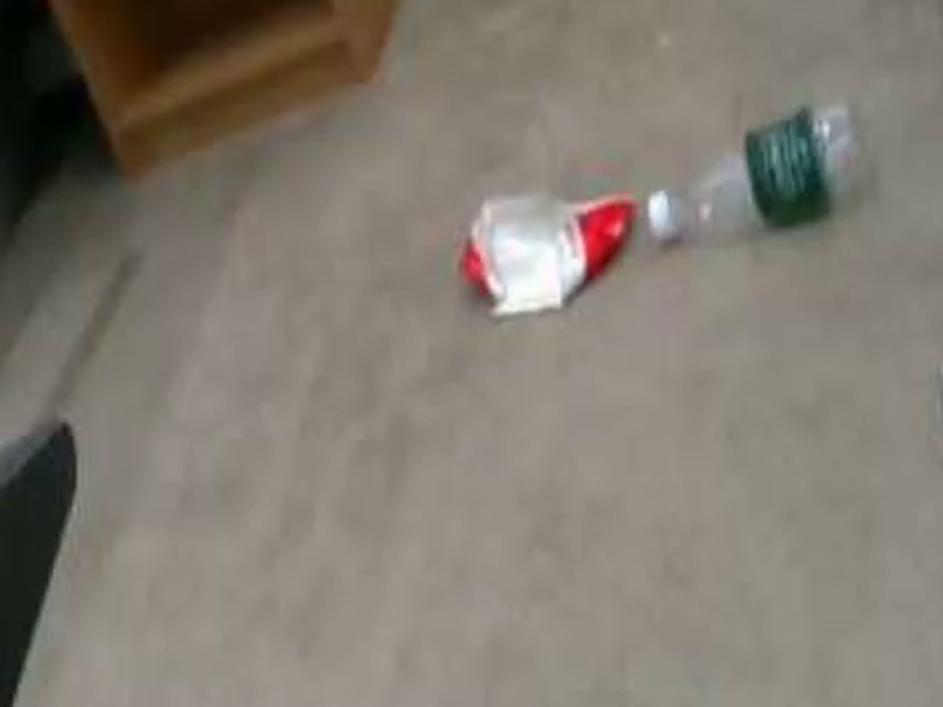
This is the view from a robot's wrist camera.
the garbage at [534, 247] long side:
14.4 cm
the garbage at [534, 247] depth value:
98.7 cm
